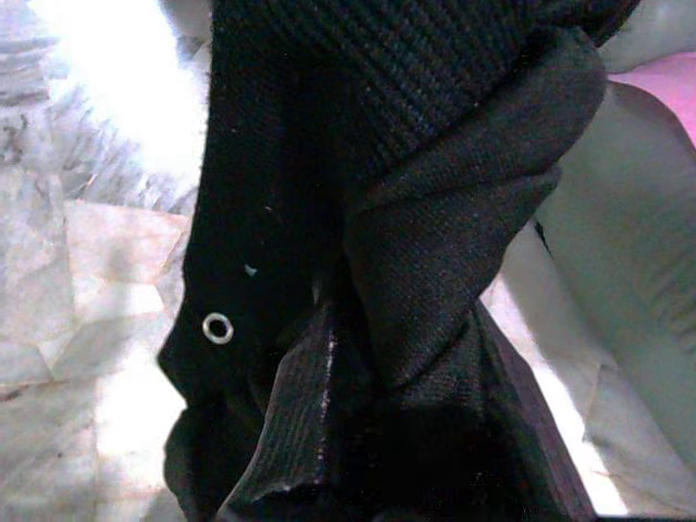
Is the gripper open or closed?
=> I can't tell, because no gripper fingers can be clearly made out in the photo.
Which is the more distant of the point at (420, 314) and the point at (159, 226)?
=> The point at (159, 226).
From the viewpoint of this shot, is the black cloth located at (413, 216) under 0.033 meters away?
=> No.
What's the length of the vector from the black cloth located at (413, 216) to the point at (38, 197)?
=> Approximately 1.322 meters.
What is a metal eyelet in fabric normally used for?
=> Threading a cord or lace through
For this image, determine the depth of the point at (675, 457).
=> Approximately 0.780 meters.
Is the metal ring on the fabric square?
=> No, it's round.
